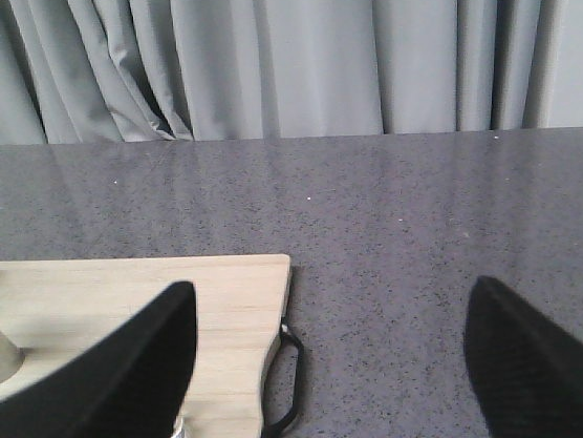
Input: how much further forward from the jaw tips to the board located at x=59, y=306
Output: 279 millimetres
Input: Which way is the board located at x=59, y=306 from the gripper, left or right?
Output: left
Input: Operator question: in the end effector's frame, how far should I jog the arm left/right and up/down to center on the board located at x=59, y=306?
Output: left by 235 millimetres, down by 189 millimetres
